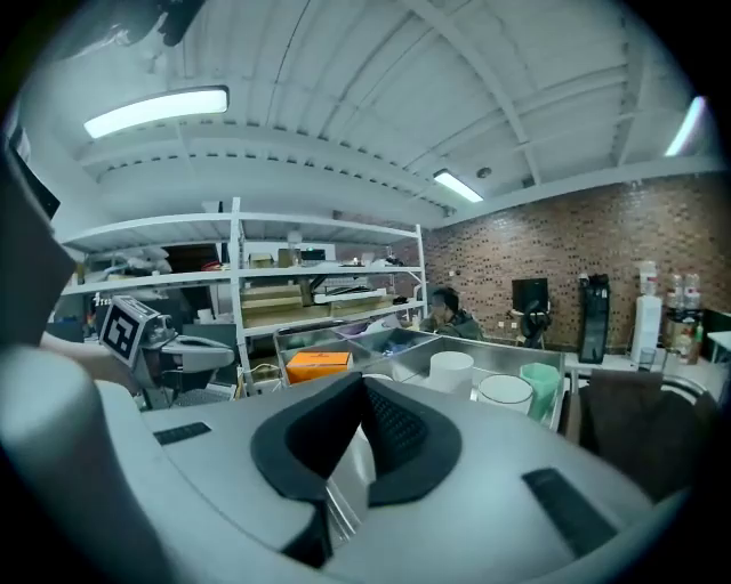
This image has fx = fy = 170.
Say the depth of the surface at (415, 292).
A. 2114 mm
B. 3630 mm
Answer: B.
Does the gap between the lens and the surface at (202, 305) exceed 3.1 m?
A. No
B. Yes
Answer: A.
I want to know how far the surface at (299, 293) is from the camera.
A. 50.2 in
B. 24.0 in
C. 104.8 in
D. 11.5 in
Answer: A.
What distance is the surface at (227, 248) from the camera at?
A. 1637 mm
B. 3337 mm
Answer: B.
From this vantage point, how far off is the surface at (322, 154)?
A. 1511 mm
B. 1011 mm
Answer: A.
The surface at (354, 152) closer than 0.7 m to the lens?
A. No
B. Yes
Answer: A.
